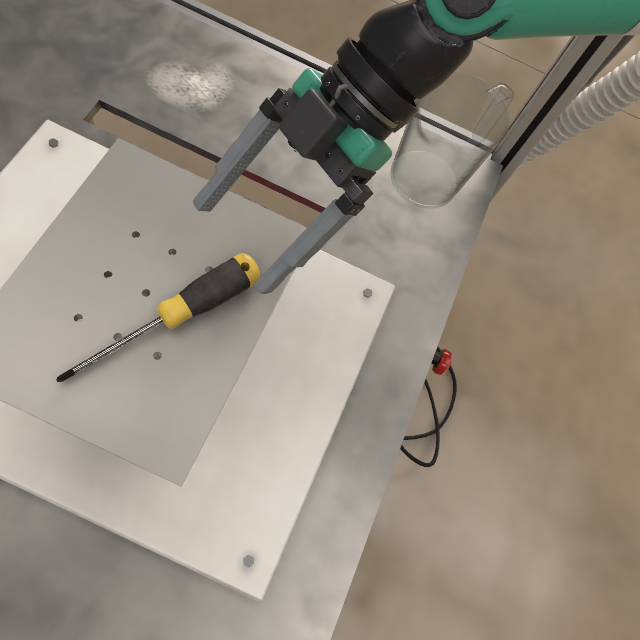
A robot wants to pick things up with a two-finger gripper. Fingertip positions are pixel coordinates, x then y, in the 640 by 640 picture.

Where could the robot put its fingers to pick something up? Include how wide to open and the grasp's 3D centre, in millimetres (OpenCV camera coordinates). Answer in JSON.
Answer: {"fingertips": [[149, 304], [175, 342]], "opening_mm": 46, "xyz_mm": [-145, 3, 528]}

